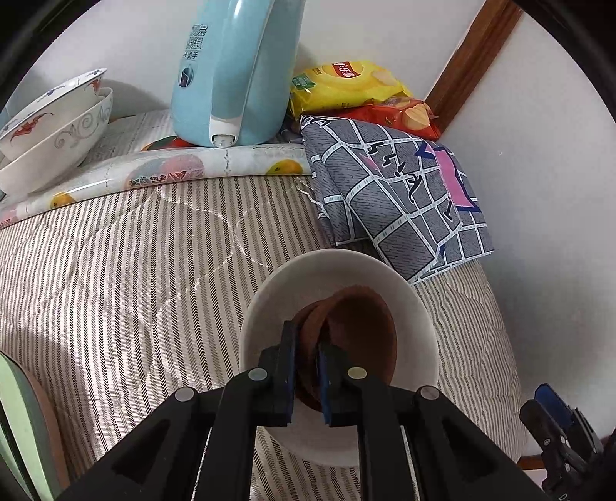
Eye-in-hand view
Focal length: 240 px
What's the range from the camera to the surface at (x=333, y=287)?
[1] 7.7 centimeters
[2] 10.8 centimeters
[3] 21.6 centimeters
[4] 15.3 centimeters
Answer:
4
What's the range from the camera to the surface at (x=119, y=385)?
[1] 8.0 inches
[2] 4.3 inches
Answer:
2
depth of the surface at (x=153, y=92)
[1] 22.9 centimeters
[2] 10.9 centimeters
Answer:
1
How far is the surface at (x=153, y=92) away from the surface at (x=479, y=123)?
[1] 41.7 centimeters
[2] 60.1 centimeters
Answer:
2
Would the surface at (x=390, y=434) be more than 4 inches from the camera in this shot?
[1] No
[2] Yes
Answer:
1
